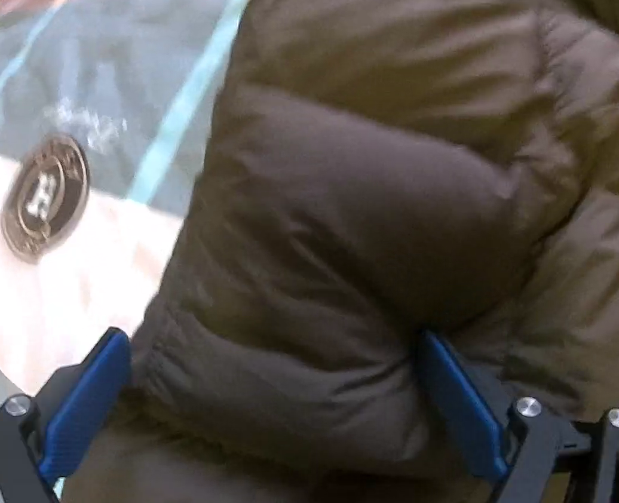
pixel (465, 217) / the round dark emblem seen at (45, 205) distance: 0.223 meters
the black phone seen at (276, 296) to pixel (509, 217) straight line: no black phone in view
